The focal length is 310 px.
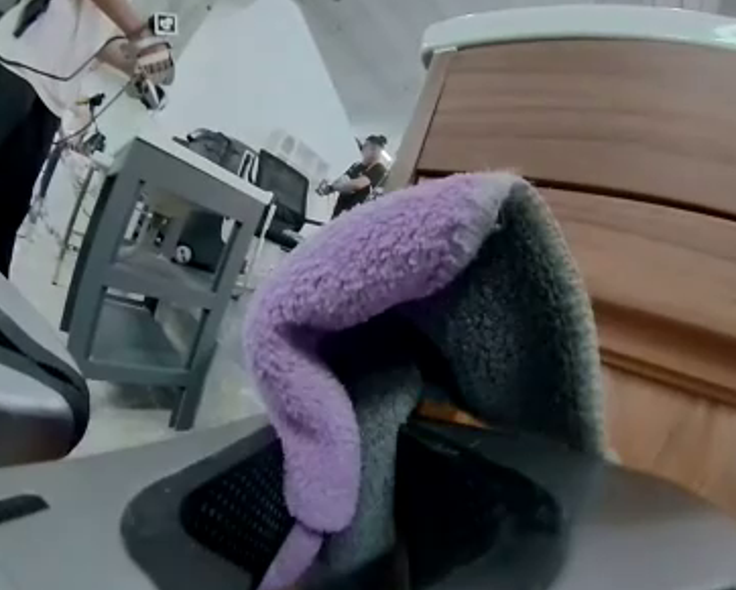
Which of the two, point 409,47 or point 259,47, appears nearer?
point 259,47

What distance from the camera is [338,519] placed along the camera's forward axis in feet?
0.237

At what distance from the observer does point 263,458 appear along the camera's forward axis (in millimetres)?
72

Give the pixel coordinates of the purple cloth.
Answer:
(403,316)

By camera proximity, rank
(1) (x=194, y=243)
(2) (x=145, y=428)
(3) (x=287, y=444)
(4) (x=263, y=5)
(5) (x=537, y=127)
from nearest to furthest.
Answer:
(3) (x=287, y=444) → (5) (x=537, y=127) → (2) (x=145, y=428) → (1) (x=194, y=243) → (4) (x=263, y=5)

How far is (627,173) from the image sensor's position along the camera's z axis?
0.259 ft

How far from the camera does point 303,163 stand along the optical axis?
3822mm

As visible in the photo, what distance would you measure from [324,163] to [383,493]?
14.870ft

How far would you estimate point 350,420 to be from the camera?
7.6 cm

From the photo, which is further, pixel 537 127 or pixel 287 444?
pixel 537 127

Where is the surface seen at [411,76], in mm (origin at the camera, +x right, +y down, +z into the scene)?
(875, -4101, 4955)

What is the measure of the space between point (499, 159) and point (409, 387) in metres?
0.088

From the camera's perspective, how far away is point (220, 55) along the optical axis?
2369 mm

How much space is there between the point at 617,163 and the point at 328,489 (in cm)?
13.1

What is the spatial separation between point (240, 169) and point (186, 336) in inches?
59.92

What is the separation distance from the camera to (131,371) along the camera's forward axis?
2.261 feet

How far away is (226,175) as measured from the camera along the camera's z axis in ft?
2.370

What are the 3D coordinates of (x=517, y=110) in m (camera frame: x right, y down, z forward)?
(0.060, -0.072, 0.103)
